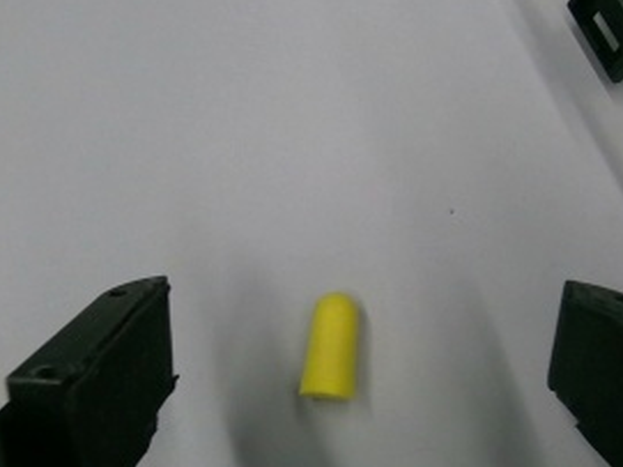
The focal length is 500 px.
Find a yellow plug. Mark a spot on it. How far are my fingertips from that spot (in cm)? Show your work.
Where the fingertips would meet: at (351, 295), depth ~ 11.2 cm
Yellow plug: at (332, 346), depth ~ 11.2 cm
Forward = object depth - fingertip depth = 11.2 - 11.2 = 0.0 cm
Right of the fingertips ~ -0.4 cm
Down from the fingertips ~ 1.1 cm
Total distance = sqrt(forward**2 + right**2 + down**2) = sqrt(0.0**2 + (-0.4)**2 + 1.1**2) = 1.2 cm
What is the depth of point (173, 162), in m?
0.14
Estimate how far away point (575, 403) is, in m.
0.09
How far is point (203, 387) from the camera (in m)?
0.12
